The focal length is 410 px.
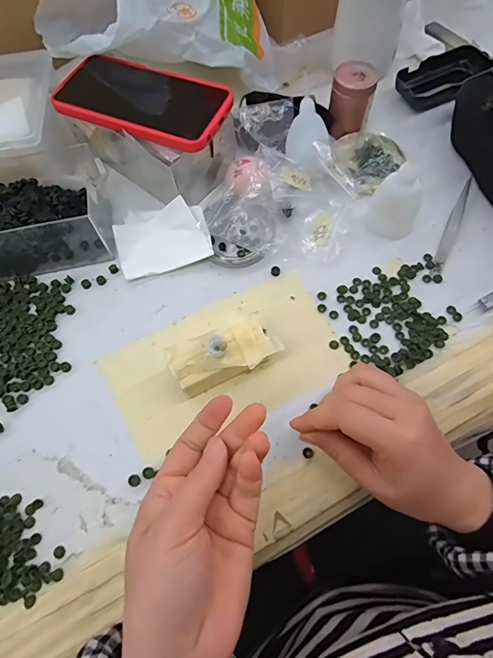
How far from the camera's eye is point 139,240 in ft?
1.322

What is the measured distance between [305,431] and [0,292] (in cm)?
31.3

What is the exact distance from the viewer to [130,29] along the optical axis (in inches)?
14.40

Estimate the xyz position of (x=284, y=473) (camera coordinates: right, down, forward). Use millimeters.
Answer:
(29, 111, 326)

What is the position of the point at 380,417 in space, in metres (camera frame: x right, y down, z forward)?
(0.087, 0.057, 0.271)

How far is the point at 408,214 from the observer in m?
0.366

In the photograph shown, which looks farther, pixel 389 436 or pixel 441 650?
pixel 389 436

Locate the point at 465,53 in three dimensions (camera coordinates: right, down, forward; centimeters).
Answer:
(26.0, -32.7, 47.5)

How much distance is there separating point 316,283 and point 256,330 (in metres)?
0.087

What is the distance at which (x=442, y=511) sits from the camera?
11.18 inches

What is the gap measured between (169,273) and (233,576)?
10.25 inches

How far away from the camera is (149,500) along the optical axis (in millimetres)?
247

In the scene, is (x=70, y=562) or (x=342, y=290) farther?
(x=342, y=290)

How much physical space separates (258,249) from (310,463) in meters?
0.201

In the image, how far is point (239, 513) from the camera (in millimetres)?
248

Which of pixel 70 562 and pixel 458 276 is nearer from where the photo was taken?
pixel 70 562

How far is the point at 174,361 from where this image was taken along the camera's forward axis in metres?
0.321

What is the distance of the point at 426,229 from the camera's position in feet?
1.341

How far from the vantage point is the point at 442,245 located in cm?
39.6

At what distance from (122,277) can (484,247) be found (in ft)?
1.142

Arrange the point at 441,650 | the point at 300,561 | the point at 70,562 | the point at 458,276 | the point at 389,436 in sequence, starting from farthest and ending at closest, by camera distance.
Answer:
the point at 300,561 → the point at 458,276 → the point at 70,562 → the point at 389,436 → the point at 441,650

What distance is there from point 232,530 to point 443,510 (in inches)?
5.75

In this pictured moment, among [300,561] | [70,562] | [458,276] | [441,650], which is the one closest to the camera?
[441,650]
